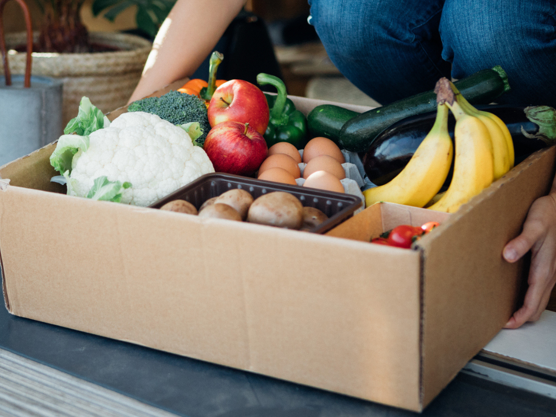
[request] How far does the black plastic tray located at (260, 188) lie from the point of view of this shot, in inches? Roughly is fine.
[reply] 41 in.
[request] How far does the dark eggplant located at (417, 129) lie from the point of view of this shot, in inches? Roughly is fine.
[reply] 44 in.
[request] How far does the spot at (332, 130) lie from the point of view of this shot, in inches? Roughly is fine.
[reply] 51 in.
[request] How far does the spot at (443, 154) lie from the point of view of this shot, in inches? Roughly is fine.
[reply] 41 in.
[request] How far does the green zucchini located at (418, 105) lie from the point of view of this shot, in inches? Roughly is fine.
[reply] 47 in.
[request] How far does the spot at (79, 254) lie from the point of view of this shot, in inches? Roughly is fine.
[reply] 39 in.
